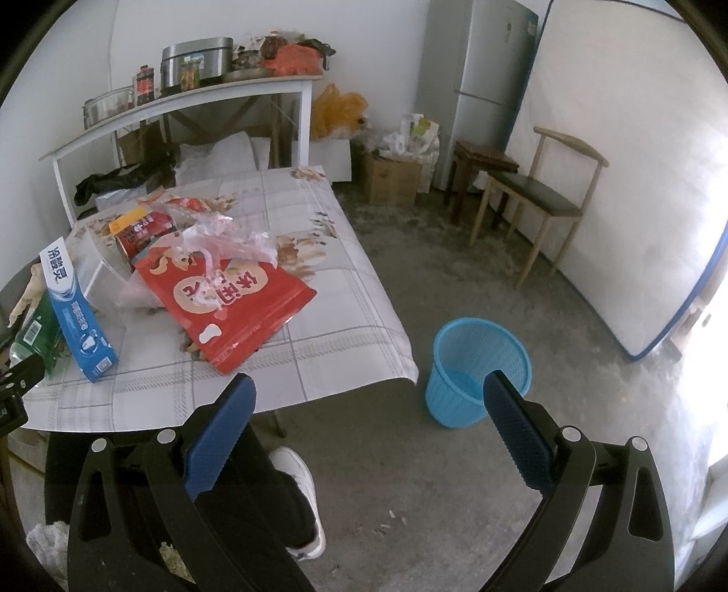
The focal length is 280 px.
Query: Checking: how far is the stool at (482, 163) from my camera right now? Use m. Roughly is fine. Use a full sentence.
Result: In this image, the depth of the stool at (482, 163) is roughly 1.22 m.
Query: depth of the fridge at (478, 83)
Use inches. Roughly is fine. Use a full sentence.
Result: The fridge at (478, 83) lies at roughly 49 in from the camera.
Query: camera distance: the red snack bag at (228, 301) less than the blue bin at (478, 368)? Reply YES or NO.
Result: YES
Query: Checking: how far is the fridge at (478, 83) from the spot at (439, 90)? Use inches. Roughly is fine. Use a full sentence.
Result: The estimated distance from the spot at (439, 90) to the fridge at (478, 83) is 12 in.
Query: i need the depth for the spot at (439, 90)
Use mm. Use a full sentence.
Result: The z-distance from the camera to the spot at (439, 90) is 1466 mm.
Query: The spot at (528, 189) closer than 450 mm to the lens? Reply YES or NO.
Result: NO
